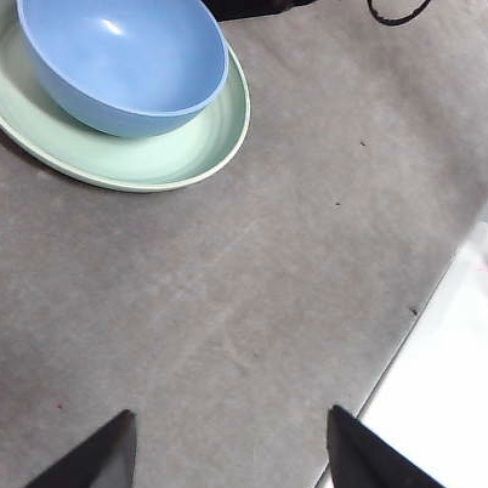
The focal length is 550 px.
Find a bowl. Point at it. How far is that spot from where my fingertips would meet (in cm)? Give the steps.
Where the fingertips would meet: at (238, 424), depth: about 12.3 cm
Bowl: at (124, 62), depth: about 41.6 cm
Ahead = object depth - fingertip depth = 41.6 - 12.3 = 29.3 cm
Right of the fingertips: about -8.3 cm
Down from the fingertips: about -20.2 cm
Straight-line distance = sqrt(ahead^2 + right^2 + down^2) = sqrt(29.3^2 + (-8.3)^2 + (-20.2)^2) = 36.5 cm
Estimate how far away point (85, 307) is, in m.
0.33
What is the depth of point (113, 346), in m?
0.33
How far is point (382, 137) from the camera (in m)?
0.52
